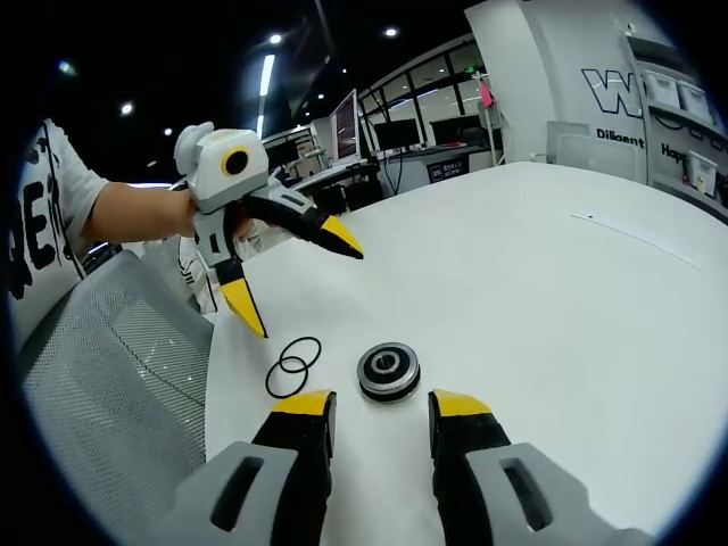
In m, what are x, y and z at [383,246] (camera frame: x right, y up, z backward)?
(0.012, 0.051, -0.366)

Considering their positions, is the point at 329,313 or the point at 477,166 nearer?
the point at 329,313

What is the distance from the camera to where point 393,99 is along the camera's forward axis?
3585mm

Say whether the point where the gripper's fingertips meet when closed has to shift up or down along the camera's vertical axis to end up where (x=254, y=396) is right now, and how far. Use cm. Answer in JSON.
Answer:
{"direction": "down", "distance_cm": 4.0}

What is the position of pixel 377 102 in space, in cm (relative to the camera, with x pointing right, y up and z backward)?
(2.1, 331.6, -363.7)

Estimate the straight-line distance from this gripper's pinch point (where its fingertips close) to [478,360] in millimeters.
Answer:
75

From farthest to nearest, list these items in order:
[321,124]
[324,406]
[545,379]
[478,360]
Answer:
1. [321,124]
2. [478,360]
3. [545,379]
4. [324,406]

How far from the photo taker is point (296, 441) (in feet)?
0.216

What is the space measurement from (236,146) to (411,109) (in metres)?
4.437

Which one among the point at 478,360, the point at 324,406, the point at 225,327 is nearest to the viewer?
the point at 324,406

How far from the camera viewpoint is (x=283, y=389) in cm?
17.4

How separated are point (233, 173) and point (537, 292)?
29.3 centimetres

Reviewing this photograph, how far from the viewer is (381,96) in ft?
11.823

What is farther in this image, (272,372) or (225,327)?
(225,327)

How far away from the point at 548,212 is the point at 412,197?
34.6 centimetres

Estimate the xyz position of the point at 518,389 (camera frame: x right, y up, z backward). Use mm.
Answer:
(91, -70, -123)

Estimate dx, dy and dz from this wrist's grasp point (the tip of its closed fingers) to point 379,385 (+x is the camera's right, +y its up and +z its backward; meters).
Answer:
(-0.002, -0.004, -0.015)

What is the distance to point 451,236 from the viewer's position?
33.9 cm

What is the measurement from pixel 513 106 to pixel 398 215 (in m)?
2.243

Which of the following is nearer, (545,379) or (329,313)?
(545,379)

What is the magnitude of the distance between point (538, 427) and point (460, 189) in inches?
22.57

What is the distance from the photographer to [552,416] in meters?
0.097

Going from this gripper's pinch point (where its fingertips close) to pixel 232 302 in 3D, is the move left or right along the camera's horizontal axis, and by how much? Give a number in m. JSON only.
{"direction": "left", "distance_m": 0.108}

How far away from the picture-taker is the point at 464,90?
2490 mm

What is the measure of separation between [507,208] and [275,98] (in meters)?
4.333

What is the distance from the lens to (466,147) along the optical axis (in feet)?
6.199

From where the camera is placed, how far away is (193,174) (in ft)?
0.498
